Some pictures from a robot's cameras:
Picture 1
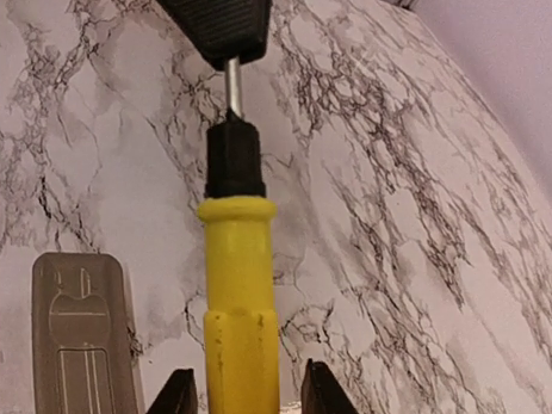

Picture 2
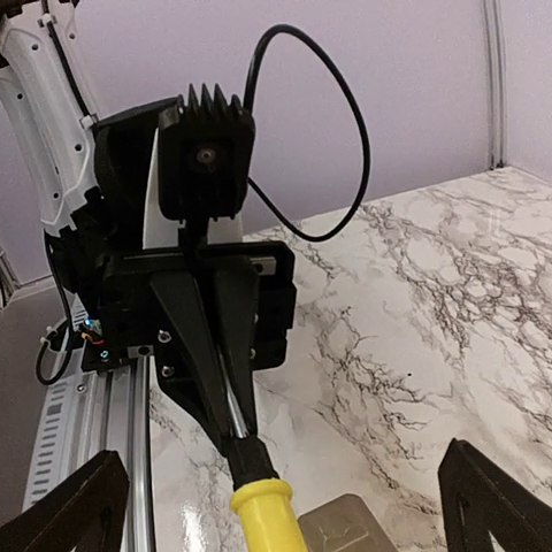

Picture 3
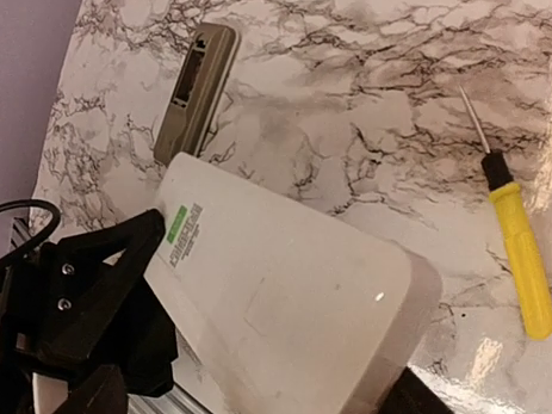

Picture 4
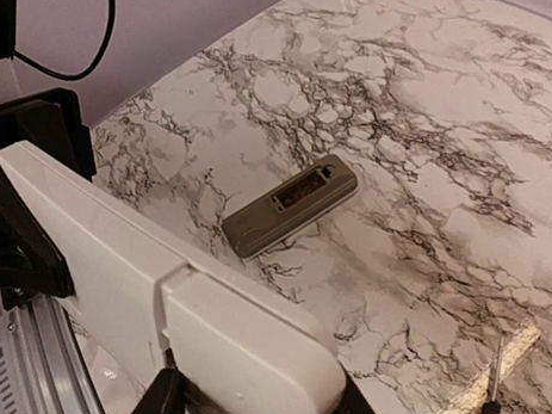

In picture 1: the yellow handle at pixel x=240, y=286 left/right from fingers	0.2 cm to the left.
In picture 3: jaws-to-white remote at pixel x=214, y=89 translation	2.2 cm to the left, 0.2 cm up, 27.4 cm forward.
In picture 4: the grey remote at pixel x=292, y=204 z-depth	36.9 cm.
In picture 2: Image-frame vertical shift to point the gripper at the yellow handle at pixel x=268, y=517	Down.
